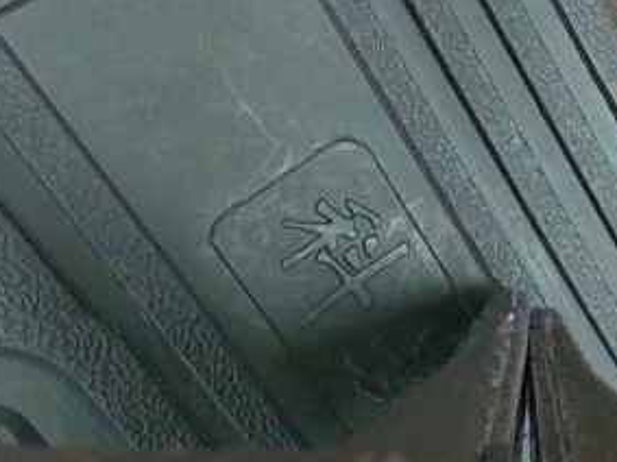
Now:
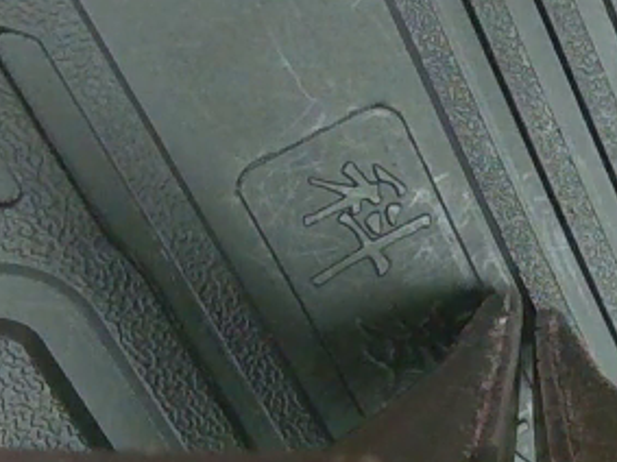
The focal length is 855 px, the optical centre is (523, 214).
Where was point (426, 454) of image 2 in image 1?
on the gripper
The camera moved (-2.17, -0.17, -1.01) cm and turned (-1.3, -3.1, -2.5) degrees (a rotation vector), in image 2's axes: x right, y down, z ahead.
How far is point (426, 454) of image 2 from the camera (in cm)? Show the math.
Match in image 1: it moves with the camera, so can't triangulate
Estimated depth ~ 8.0 cm
